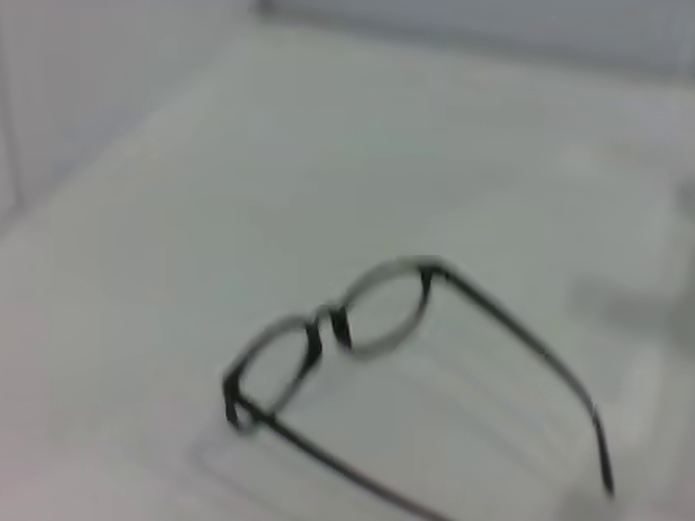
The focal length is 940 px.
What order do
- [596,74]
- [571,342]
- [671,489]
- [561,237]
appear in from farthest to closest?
[596,74] > [561,237] > [571,342] > [671,489]

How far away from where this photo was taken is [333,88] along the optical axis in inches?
31.15

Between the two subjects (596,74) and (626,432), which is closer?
(626,432)

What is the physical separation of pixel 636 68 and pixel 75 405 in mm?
590

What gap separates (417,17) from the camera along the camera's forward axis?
864 millimetres

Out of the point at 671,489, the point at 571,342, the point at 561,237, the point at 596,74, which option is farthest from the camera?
the point at 596,74

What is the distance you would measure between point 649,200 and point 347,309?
0.829 feet

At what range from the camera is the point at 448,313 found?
1.782ft

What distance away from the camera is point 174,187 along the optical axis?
643 mm

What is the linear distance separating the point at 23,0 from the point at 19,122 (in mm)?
70

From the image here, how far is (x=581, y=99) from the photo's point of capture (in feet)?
2.613

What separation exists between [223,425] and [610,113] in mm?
467

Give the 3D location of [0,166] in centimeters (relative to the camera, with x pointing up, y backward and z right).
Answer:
(5.5, -55.5, -20.3)

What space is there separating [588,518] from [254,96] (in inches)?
18.32

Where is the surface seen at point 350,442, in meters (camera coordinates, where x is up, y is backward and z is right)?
(-0.089, -0.454, 0.001)

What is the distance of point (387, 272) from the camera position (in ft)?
1.855

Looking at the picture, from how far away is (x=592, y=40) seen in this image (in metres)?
0.835

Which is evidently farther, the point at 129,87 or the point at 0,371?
the point at 129,87

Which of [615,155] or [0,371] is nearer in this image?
[0,371]

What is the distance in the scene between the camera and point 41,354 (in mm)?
494

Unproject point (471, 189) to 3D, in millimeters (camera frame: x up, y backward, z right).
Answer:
(50, -664, 87)

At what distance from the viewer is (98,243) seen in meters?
0.582

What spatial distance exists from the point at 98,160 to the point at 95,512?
0.321 m
